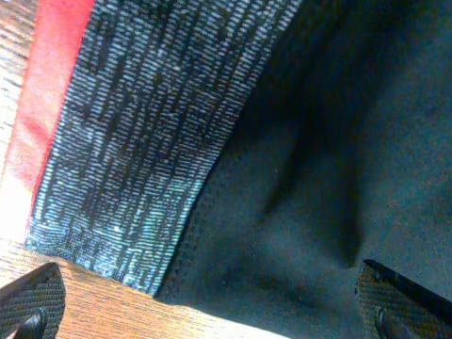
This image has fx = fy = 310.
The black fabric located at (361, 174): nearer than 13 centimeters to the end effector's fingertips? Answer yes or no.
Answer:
Yes.
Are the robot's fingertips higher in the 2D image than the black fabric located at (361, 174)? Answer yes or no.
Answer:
No.
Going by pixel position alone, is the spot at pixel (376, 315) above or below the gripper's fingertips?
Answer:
Below.
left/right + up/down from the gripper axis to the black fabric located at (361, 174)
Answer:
Right: 4.3 centimeters, up: 3.3 centimeters.
